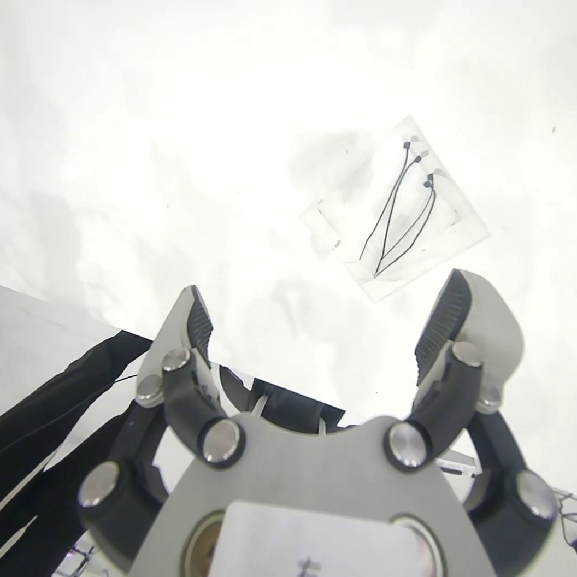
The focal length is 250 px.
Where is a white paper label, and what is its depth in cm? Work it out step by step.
Pixel: (263, 540)
Edge pixels: (218, 539), (415, 539)
Size in pixels = 415 - 218 = 197 px
Actual size ≈ 3.5 cm
Depth = focal length * actual size / size in pixels = 250 * 3.5 / 197 = 4.4 cm
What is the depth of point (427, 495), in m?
0.05
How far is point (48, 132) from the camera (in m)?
0.23
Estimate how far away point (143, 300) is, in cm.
29.6
